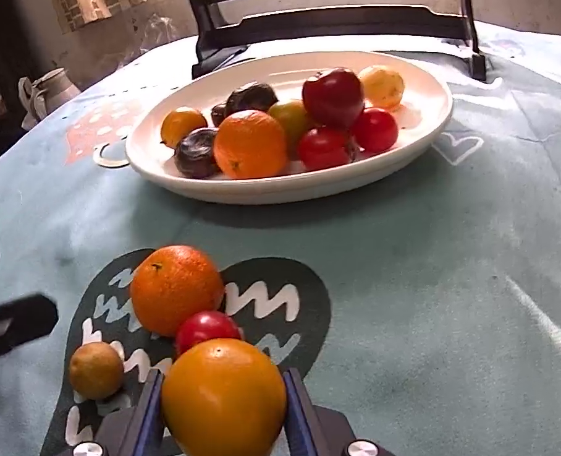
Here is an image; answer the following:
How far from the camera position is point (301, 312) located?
169 mm

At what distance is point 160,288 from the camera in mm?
158

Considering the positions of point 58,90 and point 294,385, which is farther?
point 58,90

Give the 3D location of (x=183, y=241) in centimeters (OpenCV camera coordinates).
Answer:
(-5.8, 0.8, 22.3)

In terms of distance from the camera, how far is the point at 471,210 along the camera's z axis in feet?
0.65

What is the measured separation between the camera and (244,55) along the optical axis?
524 mm

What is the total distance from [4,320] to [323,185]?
15.7cm

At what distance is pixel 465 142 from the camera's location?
10.02 inches

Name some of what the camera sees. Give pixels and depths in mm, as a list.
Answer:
- yellow orange [223, 406]: 88 mm
- tomato [208, 328]: 144 mm

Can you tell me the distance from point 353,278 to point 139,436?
12.7 cm

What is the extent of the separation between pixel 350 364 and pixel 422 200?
0.11 meters

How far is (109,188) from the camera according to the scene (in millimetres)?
295

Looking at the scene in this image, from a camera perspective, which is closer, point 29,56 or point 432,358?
point 432,358

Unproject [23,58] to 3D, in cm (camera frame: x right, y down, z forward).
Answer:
(-102.4, -76.3, 121.2)

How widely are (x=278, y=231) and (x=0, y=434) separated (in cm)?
19.3

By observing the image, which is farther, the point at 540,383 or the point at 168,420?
the point at 540,383

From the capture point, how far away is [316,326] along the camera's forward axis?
162 millimetres

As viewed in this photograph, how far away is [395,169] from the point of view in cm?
20.9
